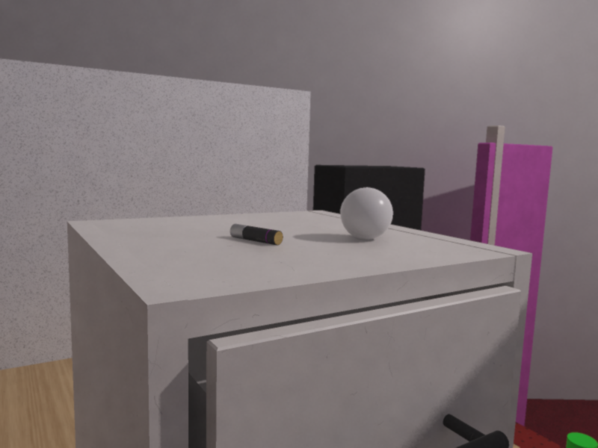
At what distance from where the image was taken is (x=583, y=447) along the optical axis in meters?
0.55

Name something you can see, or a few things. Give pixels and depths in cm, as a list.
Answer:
- ball [366,213]: 35.8 cm

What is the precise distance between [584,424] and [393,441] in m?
2.60

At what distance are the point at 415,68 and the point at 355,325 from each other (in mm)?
2296

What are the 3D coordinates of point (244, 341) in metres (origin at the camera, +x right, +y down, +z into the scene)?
(-0.024, 0.052, 0.220)

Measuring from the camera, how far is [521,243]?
209.4 cm

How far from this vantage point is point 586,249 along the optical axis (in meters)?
2.48

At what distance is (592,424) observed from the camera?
2.36 metres

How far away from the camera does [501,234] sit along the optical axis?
2018mm

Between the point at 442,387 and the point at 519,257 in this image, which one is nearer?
the point at 442,387

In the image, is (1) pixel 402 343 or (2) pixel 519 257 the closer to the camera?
(1) pixel 402 343

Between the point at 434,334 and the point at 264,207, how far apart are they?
0.91 metres

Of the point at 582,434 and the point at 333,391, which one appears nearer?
the point at 333,391

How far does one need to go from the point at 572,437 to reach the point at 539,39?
224.7 centimetres

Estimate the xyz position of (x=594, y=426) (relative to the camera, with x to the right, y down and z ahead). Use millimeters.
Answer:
(1405, 965, 2340)

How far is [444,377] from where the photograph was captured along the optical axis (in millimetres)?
292

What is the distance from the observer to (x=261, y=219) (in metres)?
0.48

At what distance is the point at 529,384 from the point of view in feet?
8.48
